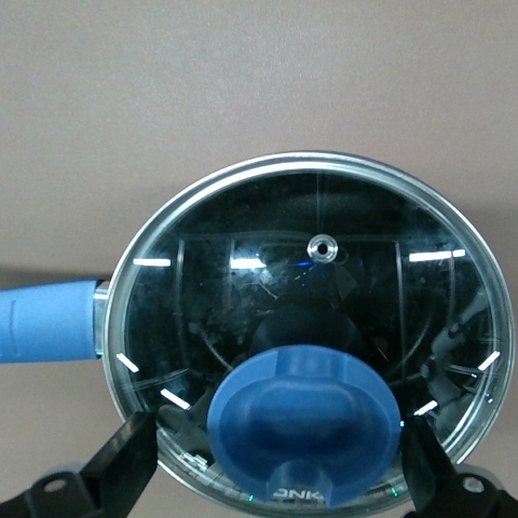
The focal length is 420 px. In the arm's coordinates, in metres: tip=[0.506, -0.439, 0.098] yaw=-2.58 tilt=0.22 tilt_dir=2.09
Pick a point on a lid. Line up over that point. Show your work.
Lid: at (331, 250)
Spot straight below the gripper: (281, 421)
Error right in the picture: about 0.021 m
Error up in the picture: about 0.064 m
Picture right, in the arm's axes = (cos(yaw), sin(yaw)) = (cos(-2.58), sin(-2.58)) = (-0.846, -0.533)
Picture up, in the arm's axes = (-sin(yaw), cos(yaw)) = (0.533, -0.846)
Move = error right * picture right + error up * picture up = 0.021 * (-0.846, -0.533) + 0.064 * (0.533, -0.846) = (0.016, -0.065) m
New position = tip + move = (0.506, -0.439) + (0.016, -0.065) = (0.522, -0.504) m
Distance to move = sqrt(0.016^2 + (-0.065)^2) = 0.067 m
Lined up to begin with (within 0.02 m)? 0.067 >= 0.02, so no
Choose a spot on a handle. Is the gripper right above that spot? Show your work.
Handle: at (35, 323)
Spot straight below the gripper: (281, 421)
Error right in the picture: about -0.109 m
Error up in the picture: about 0.032 m
Picture right, in the arm's axes = (cos(yaw), sin(yaw)) = (cos(-2.58), sin(-2.58)) = (-0.846, -0.533)
Picture up, in the arm's axes = (-sin(yaw), cos(yaw)) = (0.533, -0.846)
Move = error right * picture right + error up * picture up = -0.109 * (-0.846, -0.533) + 0.032 * (0.533, -0.846) = (0.109, 0.031) m
New position = tip + move = (0.506, -0.439) + (0.109, 0.031) = (0.615, -0.408) m
Distance to move = sqrt(0.109^2 + 0.031^2) = 0.113 m
Lined up (within 0.02 m)? 0.113 >= 0.02, so no
